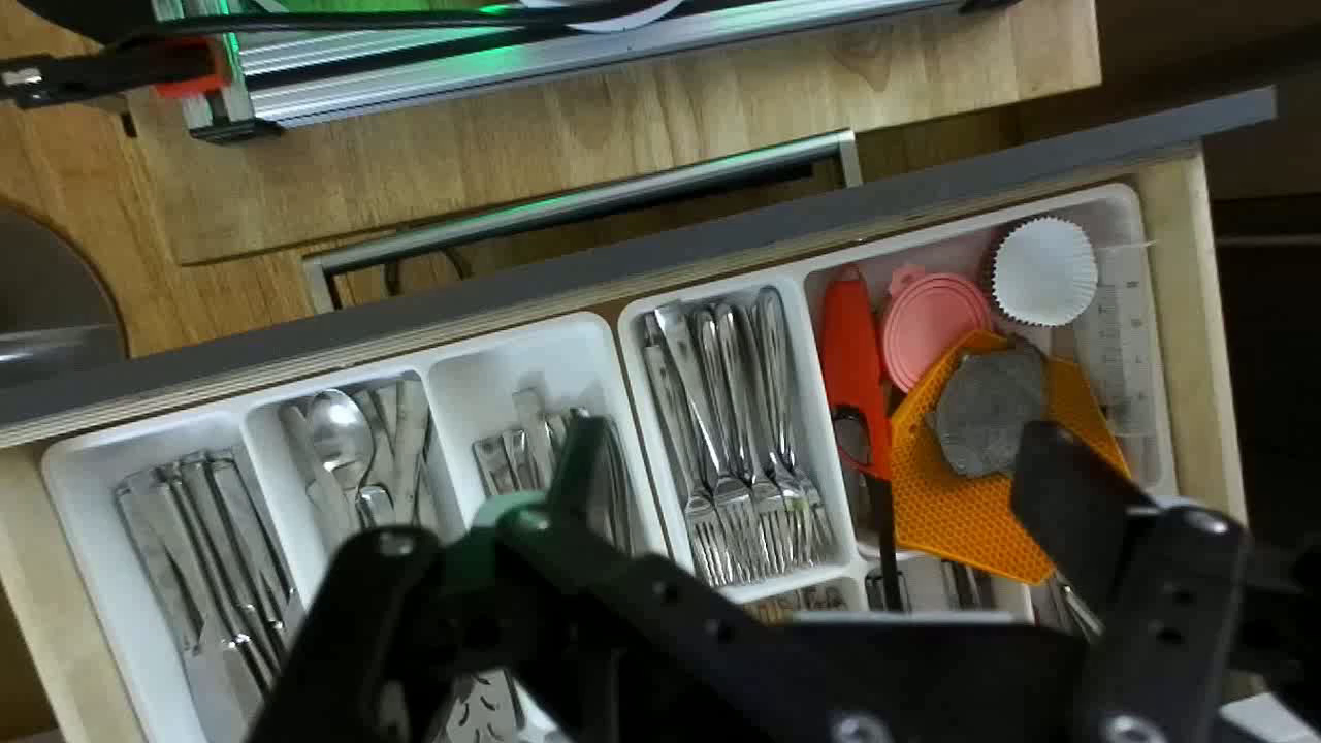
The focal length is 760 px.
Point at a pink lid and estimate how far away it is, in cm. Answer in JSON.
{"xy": [937, 321], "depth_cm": 54.0}
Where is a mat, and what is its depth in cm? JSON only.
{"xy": [966, 526], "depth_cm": 54.1}
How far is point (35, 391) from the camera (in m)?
0.415
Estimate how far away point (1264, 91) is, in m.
0.447
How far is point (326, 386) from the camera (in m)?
0.502
